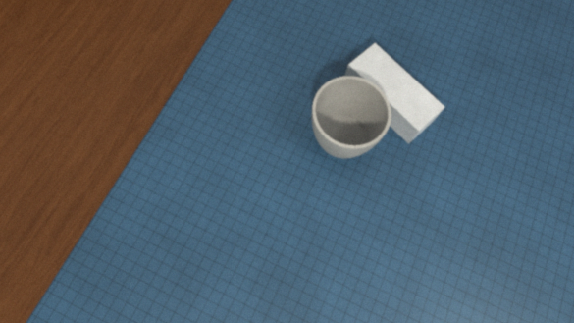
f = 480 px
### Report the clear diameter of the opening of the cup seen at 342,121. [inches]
2.5 inches

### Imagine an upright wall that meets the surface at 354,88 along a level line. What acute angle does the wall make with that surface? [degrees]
6°

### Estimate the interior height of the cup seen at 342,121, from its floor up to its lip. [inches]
2.3 inches

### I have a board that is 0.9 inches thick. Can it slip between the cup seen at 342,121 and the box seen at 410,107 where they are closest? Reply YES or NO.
NO

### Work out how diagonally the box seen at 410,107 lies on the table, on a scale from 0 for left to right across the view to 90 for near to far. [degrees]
48°

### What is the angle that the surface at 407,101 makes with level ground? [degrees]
0°

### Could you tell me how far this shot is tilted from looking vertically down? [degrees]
18°

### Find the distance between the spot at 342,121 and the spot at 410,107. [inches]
2.7 inches

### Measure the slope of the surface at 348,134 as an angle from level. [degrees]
0°

